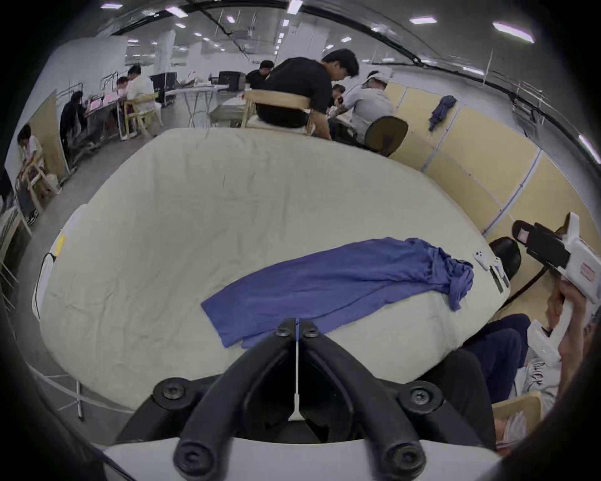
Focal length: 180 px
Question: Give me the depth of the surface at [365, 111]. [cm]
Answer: 122.2 cm

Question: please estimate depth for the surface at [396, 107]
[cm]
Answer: 185.4 cm

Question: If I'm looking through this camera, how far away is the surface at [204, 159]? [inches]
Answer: 20.5 in

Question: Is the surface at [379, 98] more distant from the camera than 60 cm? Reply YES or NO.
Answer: YES

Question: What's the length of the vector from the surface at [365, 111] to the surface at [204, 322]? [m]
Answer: 1.756 m

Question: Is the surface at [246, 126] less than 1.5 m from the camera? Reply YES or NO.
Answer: YES

